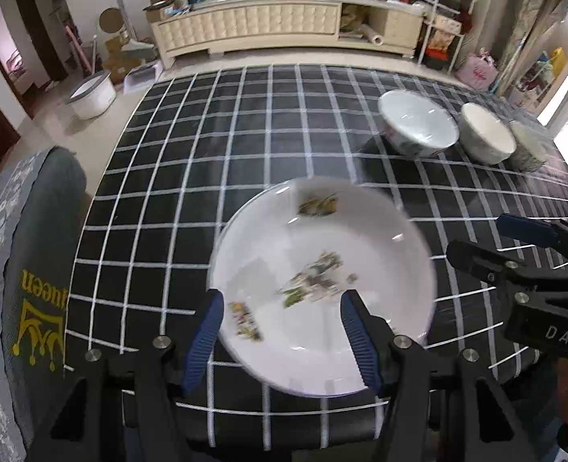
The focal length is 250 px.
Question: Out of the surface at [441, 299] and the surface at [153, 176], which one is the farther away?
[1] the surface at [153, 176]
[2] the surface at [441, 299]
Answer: [1] the surface at [153, 176]

